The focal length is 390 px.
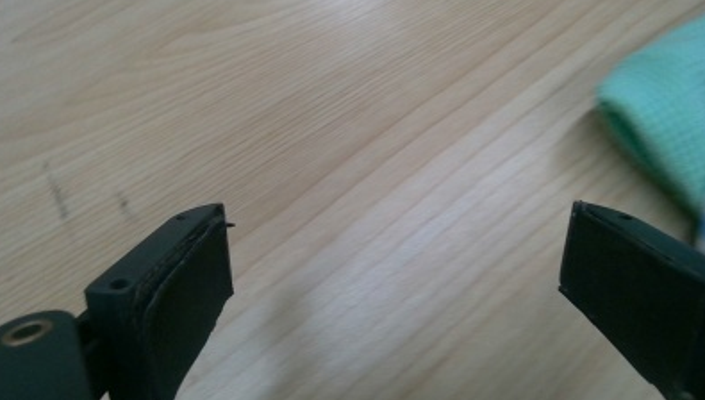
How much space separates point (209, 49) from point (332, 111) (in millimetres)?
68

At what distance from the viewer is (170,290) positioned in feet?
0.23

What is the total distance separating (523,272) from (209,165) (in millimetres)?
120

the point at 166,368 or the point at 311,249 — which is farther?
the point at 311,249

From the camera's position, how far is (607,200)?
0.14 m

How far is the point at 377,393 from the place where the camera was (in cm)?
11.5

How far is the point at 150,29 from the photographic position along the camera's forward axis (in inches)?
7.15

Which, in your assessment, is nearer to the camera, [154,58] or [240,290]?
[240,290]

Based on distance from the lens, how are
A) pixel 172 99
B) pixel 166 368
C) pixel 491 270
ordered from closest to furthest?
pixel 166 368
pixel 491 270
pixel 172 99

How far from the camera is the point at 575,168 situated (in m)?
0.14

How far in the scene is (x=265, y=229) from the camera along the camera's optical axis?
13.8cm

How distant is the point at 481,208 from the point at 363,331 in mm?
59

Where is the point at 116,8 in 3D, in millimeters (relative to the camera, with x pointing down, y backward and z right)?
(-95, -189, -117)

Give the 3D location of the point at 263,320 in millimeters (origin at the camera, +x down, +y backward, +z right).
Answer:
(39, -125, -29)

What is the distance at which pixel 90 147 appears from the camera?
157 mm

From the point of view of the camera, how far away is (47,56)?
0.587 feet

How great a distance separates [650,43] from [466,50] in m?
0.08

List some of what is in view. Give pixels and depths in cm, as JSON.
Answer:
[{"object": "cloth", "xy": [680, 136], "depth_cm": 12.7}]
